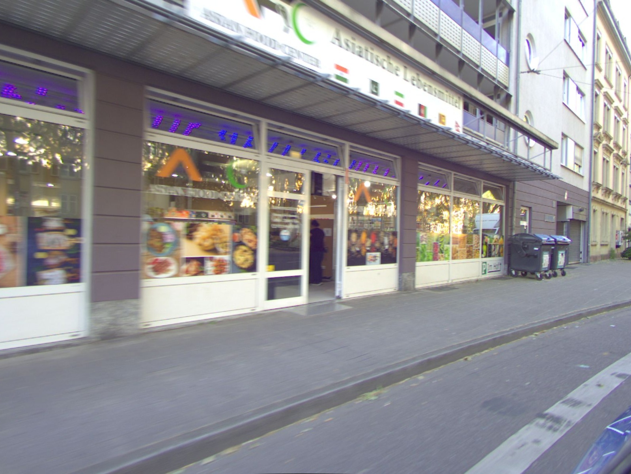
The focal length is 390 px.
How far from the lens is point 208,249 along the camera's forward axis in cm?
549

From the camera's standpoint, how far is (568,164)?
1851 cm

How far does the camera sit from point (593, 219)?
72.0ft

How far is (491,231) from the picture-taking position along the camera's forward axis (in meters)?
13.8

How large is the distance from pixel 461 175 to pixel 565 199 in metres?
10.2

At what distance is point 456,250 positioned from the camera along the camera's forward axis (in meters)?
10.9

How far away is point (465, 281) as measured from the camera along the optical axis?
11.1m

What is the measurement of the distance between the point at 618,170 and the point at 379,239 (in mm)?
28738

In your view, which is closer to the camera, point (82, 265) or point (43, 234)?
point (43, 234)

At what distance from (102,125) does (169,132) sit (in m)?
1.56

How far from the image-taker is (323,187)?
1010 centimetres

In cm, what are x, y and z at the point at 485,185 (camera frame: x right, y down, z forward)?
(533, -155, 1241)

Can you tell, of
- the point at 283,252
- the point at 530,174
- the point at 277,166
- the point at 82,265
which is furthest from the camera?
the point at 530,174

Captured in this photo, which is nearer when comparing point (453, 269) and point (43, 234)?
point (43, 234)

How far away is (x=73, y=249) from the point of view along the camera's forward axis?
432 cm

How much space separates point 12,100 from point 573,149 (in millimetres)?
21801

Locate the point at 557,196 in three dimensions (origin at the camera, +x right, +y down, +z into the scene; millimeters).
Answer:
(10451, -1675, 17225)

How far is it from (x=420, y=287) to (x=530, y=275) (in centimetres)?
614

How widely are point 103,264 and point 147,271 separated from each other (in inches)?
23.4

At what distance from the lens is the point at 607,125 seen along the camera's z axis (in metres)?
25.2

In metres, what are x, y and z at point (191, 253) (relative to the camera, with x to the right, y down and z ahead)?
(-1.71, 0.21, 5.35)

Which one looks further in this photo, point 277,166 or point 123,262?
point 277,166

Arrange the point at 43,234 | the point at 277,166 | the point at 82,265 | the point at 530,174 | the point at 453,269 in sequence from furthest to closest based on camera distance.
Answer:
the point at 530,174 → the point at 453,269 → the point at 277,166 → the point at 82,265 → the point at 43,234
